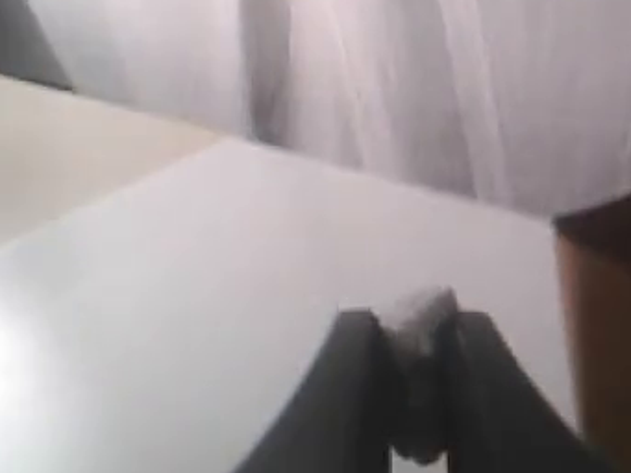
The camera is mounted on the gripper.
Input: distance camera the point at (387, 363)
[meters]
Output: 0.104 m or so.
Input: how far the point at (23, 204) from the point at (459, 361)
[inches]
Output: I get 39.0 in.
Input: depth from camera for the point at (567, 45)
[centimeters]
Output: Looks like 84.0 cm.
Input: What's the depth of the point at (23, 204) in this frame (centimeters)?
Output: Looks like 103.3 cm.
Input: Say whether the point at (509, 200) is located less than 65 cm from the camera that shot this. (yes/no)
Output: No
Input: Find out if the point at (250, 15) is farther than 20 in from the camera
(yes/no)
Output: Yes
